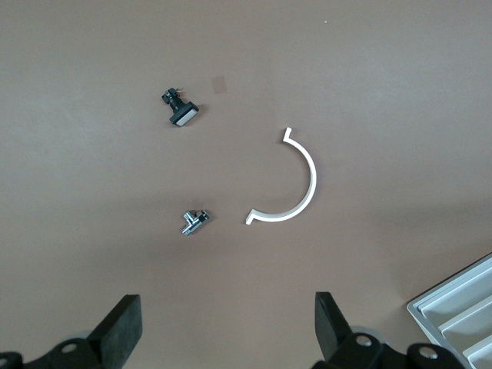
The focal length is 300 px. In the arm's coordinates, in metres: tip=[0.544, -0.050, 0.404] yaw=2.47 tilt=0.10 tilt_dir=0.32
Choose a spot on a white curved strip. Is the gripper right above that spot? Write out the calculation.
White curved strip: at (255, 214)
Going straight down, the gripper lands at: (255, 183)
Gap right in the image ~ 0.001 m
Gap up in the image ~ -0.056 m
Image right, in the arm's axes = (cos(yaw), sin(yaw)) = (cos(2.47), sin(2.47)) = (-0.783, 0.622)
Image up, in the arm's axes = (-sin(yaw), cos(yaw)) = (-0.622, -0.783)
Move = gap right * image right + gap up * image up = 0.001 * (-0.783, 0.622) + (-0.056) * (-0.622, -0.783) = (0.034, 0.044) m
Target = tip + move = (0.544, -0.050) + (0.034, 0.044) = (0.578, -0.006) m
Distance to move = sqrt(0.034**2 + 0.044**2) = 0.056 m
Lined up (within 0.02 m)? 0.056 >= 0.02, so no
